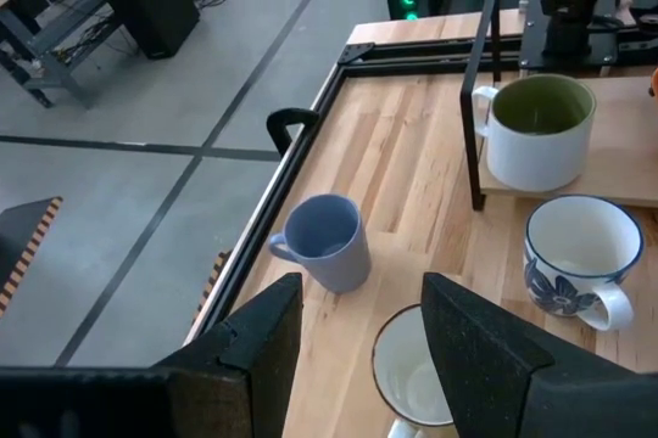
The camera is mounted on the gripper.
How far is the white mug seen at (585,236) laterally from where the fingertips are?
Right 0.222m

The blue-grey mug seen at (319,242), left or right of the fingertips, and how much?
Left 0.026m

what is distance of the blue-grey mug seen at (319,242) to the camera
About 0.478m

